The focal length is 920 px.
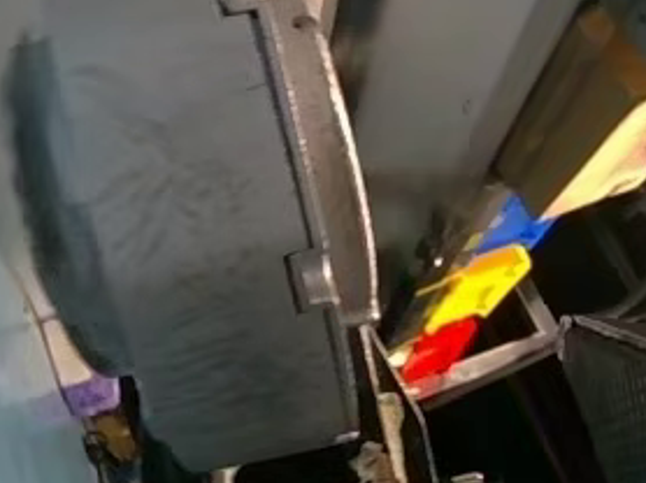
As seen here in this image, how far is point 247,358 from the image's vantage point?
0.370 ft

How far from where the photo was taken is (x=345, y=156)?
0.364 ft

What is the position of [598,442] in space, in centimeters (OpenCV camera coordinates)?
(3.0, 2.3, 10.9)

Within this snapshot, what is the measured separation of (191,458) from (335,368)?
0.024 m

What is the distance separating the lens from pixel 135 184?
10.3cm

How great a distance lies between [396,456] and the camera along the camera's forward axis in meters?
0.164

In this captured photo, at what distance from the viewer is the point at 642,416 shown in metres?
0.095

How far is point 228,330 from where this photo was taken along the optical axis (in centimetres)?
11.0

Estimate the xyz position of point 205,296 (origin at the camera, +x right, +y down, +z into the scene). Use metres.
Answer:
(-0.014, 0.007, 0.107)

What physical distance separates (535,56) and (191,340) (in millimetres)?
926

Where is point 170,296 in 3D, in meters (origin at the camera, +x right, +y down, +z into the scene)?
(-0.018, 0.007, 0.106)

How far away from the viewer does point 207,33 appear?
0.104 metres

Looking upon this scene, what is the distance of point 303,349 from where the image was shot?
114mm

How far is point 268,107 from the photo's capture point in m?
0.104
